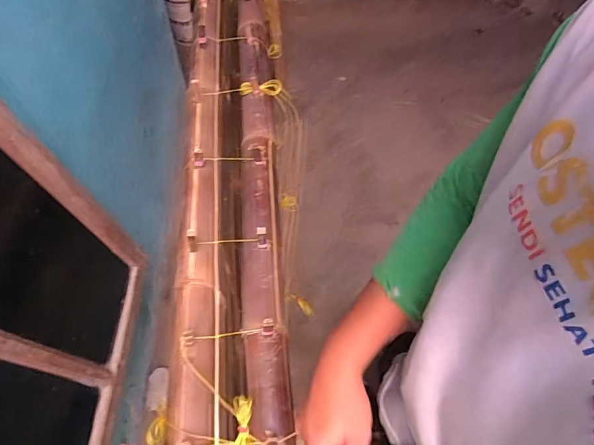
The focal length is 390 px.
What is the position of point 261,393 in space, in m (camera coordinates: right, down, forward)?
(-0.052, 0.242, 0.544)

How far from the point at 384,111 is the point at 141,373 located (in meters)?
1.691

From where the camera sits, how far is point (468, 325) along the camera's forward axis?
325mm

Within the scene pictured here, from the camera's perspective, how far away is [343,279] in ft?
5.146

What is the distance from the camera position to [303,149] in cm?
188.3

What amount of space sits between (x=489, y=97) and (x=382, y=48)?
67.3 cm

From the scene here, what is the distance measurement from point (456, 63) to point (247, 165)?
1.949 meters

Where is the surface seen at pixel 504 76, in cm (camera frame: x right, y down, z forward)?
(104.8, -74.8, 208.6)

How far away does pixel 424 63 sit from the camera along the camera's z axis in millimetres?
2275

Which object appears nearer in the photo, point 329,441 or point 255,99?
point 329,441

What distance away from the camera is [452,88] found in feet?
7.057

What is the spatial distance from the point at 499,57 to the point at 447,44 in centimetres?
29.8

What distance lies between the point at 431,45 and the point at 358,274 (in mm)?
1550

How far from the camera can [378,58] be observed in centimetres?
229.8

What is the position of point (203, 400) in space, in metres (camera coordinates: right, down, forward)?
(-0.135, 0.255, 0.543)

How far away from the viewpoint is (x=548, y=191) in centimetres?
24.8

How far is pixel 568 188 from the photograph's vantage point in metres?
0.236

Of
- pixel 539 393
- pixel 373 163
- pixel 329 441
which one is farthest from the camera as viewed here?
pixel 373 163

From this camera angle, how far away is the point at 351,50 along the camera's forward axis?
2295mm

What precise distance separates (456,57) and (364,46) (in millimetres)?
516

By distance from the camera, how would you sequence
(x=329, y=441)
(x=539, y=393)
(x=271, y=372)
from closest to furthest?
1. (x=539, y=393)
2. (x=329, y=441)
3. (x=271, y=372)

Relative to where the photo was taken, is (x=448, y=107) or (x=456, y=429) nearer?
(x=456, y=429)

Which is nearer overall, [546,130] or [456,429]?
[546,130]
